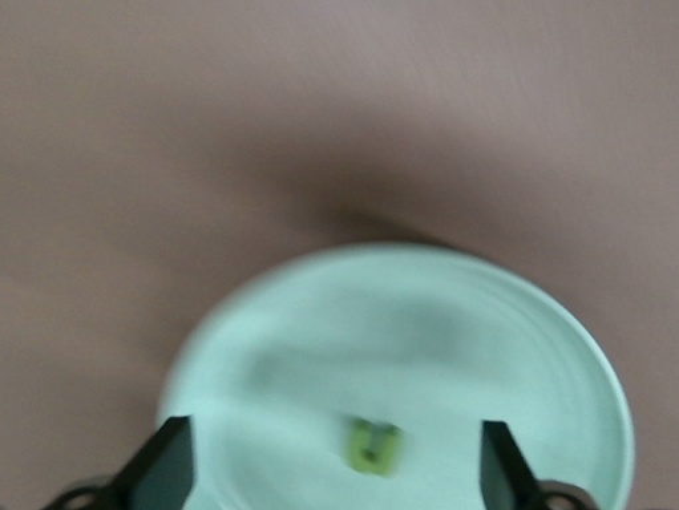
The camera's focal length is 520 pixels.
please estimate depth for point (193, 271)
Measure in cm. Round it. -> The camera is 23 cm from point (193, 271).
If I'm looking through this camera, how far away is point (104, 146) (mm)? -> It's 220 mm away.
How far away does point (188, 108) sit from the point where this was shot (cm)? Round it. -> Approximately 21 cm.
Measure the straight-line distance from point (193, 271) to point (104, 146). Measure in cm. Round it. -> Somewhere around 6 cm.
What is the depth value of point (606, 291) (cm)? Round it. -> I'd estimate 21 cm.
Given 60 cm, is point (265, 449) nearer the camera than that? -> yes
